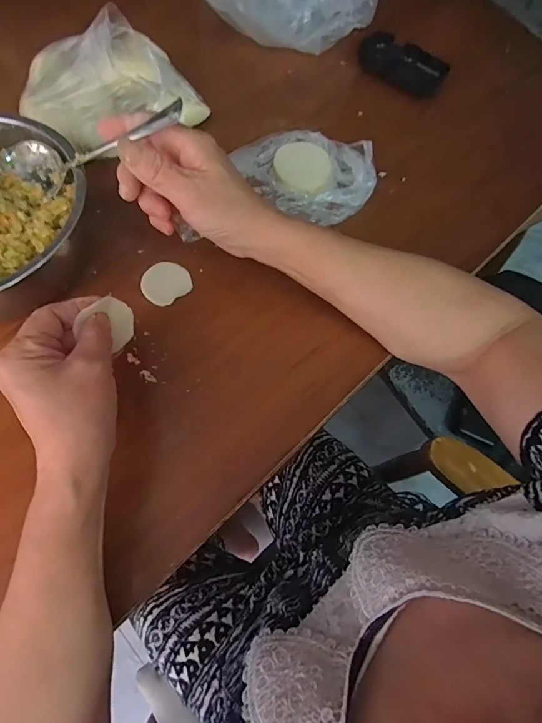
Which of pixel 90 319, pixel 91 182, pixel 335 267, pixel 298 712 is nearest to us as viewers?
pixel 298 712

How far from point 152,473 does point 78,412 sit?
0.098 metres

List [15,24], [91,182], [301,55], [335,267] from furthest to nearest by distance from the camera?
[15,24]
[301,55]
[91,182]
[335,267]

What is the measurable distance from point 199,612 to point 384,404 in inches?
30.39

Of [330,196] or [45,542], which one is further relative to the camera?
[330,196]

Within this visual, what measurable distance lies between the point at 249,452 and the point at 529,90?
57.0 cm

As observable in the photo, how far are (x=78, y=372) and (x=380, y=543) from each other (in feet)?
0.803

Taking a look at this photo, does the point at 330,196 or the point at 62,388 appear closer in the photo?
the point at 62,388

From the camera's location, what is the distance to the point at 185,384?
0.355m

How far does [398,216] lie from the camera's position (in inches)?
18.60

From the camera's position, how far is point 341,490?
57.4 cm

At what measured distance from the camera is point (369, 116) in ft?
1.704

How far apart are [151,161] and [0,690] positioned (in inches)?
13.00

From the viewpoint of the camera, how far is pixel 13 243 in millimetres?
323

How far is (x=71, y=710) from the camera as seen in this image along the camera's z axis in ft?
0.761

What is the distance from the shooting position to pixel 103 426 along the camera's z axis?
0.262 m

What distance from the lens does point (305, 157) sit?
438mm

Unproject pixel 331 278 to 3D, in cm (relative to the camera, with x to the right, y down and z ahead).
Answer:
(4.9, -6.7, 33.4)

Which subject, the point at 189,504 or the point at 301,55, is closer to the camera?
the point at 189,504

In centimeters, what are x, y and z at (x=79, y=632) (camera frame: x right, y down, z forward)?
(-11.2, 15.9, 24.3)

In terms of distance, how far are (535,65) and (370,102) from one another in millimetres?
221

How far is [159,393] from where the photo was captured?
35.0 cm

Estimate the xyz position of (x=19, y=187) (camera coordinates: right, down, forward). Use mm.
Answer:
(-210, -145, 347)
